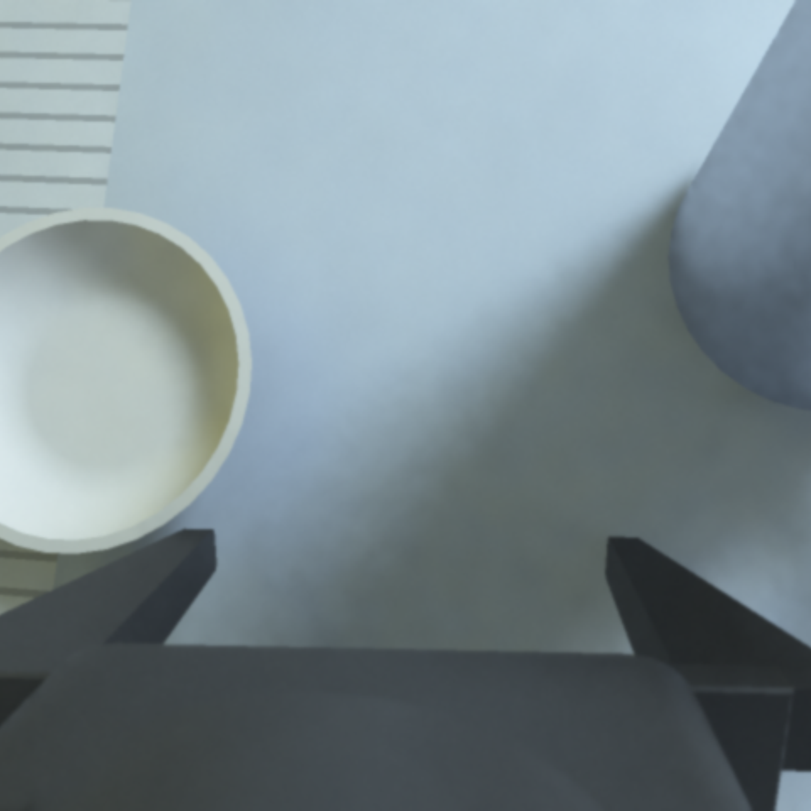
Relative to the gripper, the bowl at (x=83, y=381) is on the left.
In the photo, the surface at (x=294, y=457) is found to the left of the gripper.
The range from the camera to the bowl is 17.4 centimeters.
